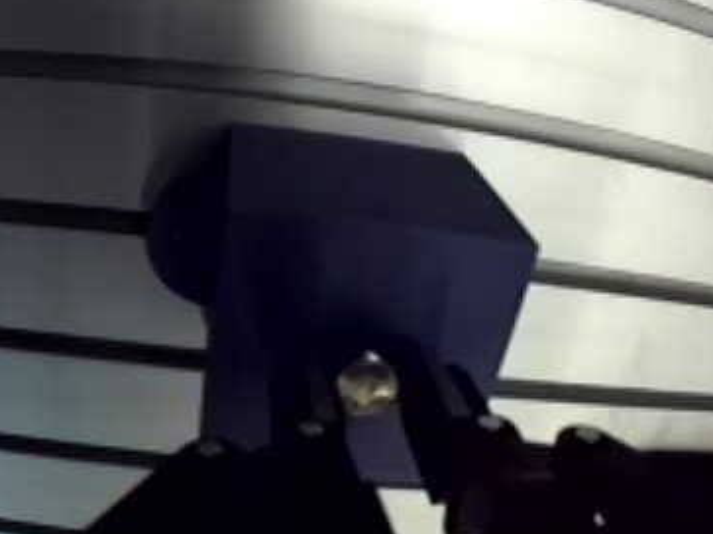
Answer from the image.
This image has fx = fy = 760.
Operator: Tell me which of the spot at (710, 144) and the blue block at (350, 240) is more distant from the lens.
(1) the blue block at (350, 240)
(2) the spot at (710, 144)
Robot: (2)
